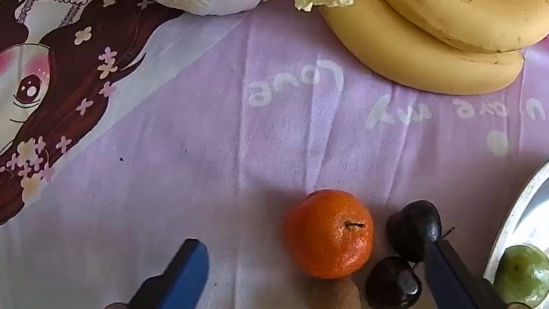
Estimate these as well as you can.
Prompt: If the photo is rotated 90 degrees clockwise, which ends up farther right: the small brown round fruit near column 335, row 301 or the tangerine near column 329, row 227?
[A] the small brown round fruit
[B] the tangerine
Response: [B] the tangerine

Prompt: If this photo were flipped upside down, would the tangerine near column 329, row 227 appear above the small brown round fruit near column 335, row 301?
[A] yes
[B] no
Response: [B] no

